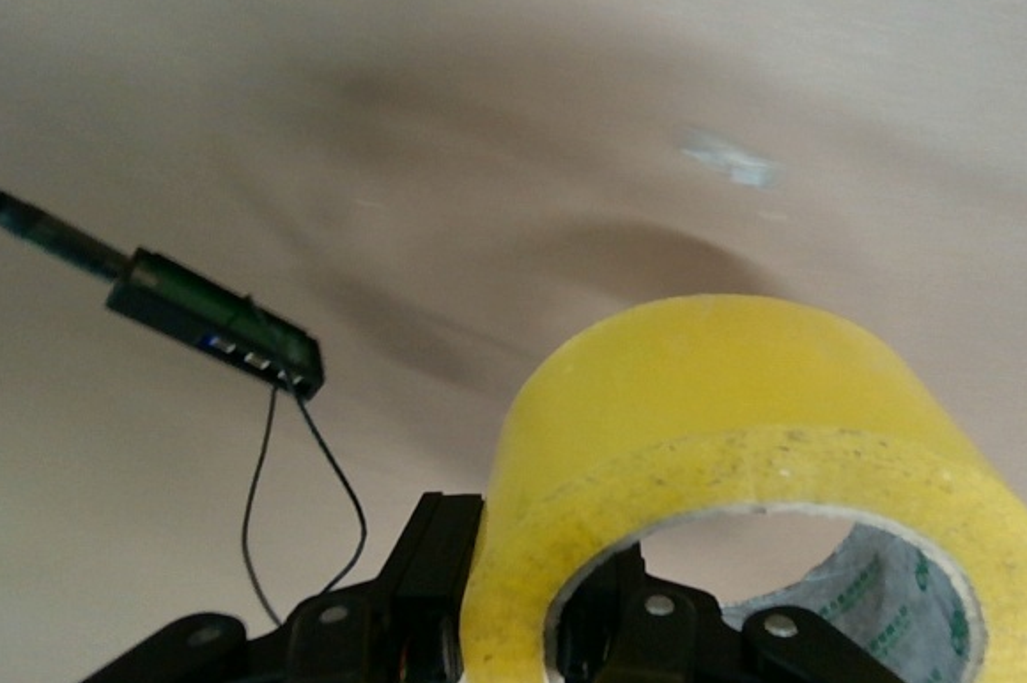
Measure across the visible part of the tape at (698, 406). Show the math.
Physical size ≈ 8.3 cm
Edges: (487, 501), (1019, 501)
Size in the image = 1019 − 487 = 532 px
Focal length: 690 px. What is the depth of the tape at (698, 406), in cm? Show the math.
Depth = focal length × physical size ÷ size in the image = 690 × 8.3 ÷ 532 = 10.8 cm
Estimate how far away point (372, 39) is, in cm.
19.3
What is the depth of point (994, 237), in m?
0.20
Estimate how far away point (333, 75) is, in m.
0.20
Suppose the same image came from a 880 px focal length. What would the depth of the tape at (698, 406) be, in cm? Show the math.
Depth = focal length × physical size ÷ size in the image = 880 × 8.3 ÷ 532 = 13.7 cm
